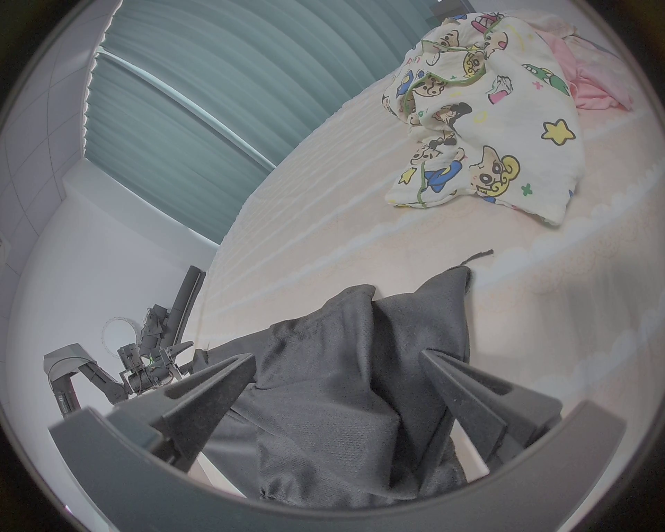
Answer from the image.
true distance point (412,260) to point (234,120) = 1.69 m
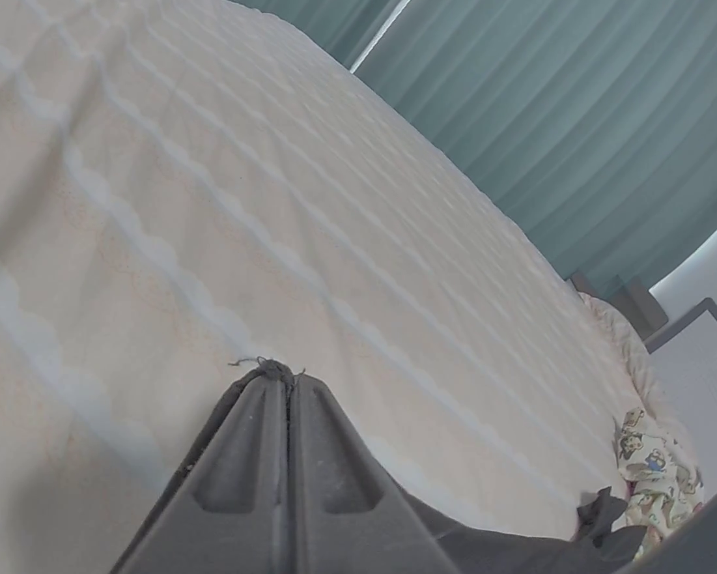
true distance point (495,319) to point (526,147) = 1.16 m
